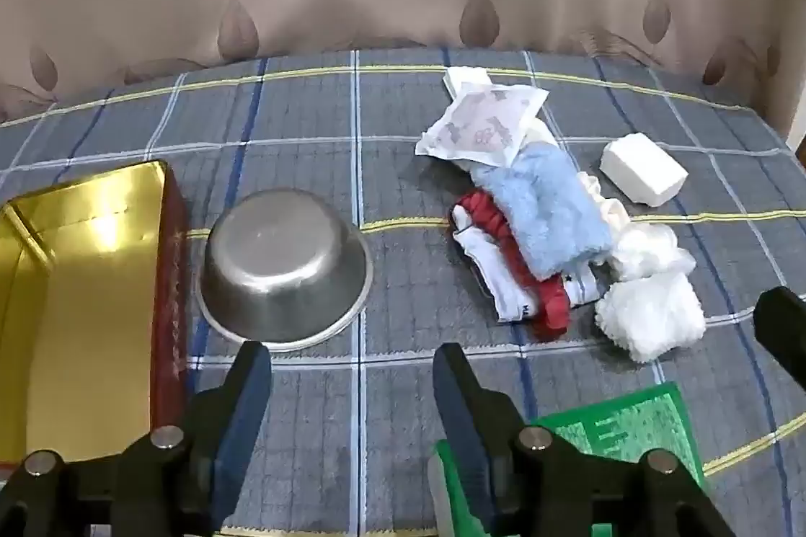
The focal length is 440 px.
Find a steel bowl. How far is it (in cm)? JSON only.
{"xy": [286, 273], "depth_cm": 26.4}
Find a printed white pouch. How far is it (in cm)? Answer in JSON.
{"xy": [484, 125], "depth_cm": 31.3}
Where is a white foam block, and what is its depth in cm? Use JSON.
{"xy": [643, 169], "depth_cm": 33.3}
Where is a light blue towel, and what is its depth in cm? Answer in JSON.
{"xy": [546, 212], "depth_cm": 26.8}
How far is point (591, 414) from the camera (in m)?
0.172
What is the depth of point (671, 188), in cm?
32.8
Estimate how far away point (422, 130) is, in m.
0.414
